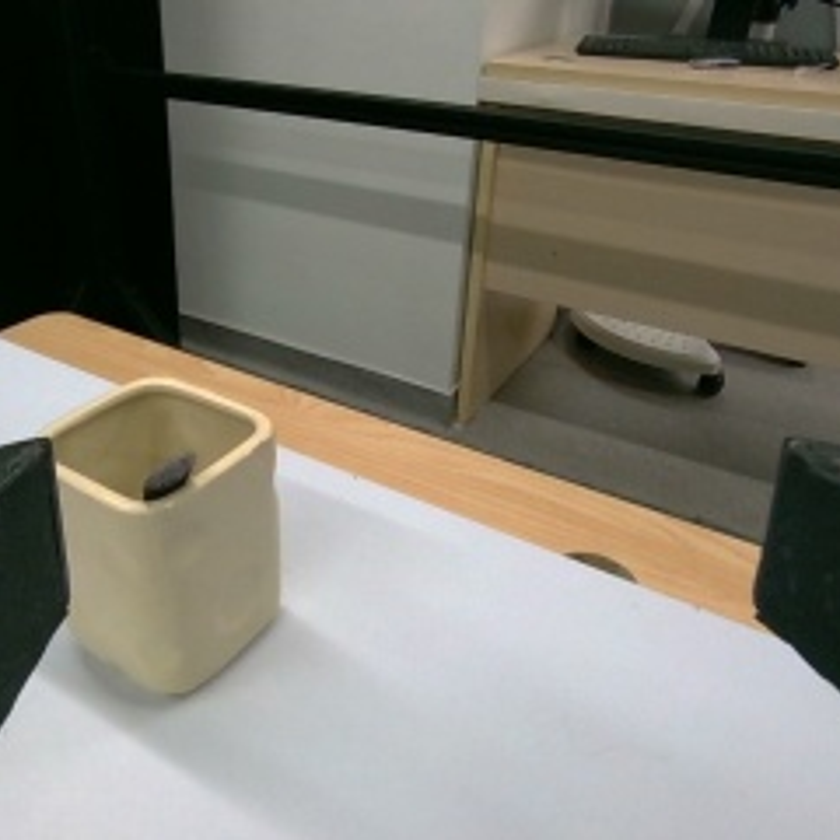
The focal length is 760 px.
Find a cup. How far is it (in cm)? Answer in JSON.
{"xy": [173, 533], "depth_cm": 27.4}
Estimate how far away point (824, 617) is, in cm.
8.1
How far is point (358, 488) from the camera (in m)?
0.456
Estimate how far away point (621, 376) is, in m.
1.905
